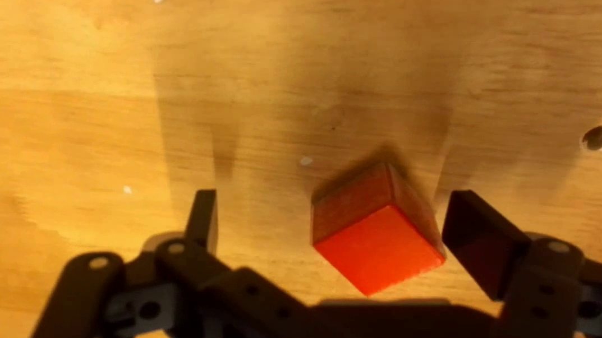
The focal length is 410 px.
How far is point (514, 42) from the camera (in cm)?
13.2
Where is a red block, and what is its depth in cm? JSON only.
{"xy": [375, 229], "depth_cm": 13.8}
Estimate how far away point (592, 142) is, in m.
0.144
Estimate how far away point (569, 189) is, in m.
0.154
